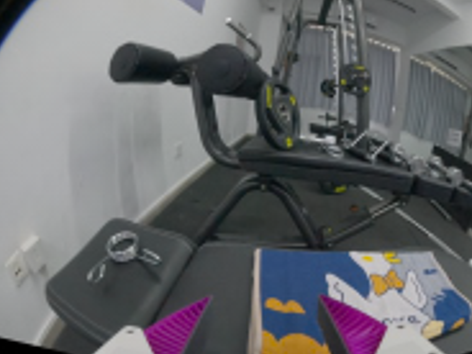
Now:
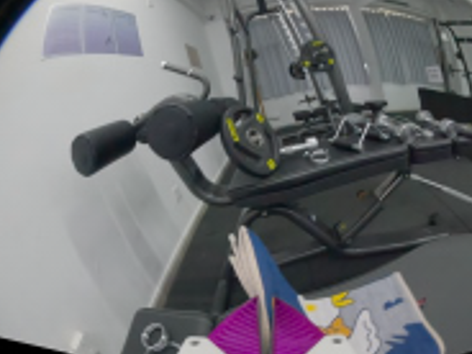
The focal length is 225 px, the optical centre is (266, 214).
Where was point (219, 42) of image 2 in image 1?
[269, 34]
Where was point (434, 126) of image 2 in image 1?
[442, 171]
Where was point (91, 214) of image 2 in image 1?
[97, 127]
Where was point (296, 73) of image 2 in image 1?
[326, 89]
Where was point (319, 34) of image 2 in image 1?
[364, 61]
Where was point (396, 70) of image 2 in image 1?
[419, 123]
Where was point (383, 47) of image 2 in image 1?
[416, 98]
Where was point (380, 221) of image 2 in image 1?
[360, 245]
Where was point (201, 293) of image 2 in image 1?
hidden
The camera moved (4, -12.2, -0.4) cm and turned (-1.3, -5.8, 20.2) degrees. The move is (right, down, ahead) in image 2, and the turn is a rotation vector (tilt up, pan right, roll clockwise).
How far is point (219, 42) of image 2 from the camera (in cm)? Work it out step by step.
Match in image 1: (269, 34)
Lens distortion: too large to triangulate
Depth ≈ 283.7 cm
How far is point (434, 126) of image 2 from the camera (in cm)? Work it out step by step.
Match in image 1: (442, 171)
Lens distortion: too large to triangulate
Depth ≈ 70.1 cm
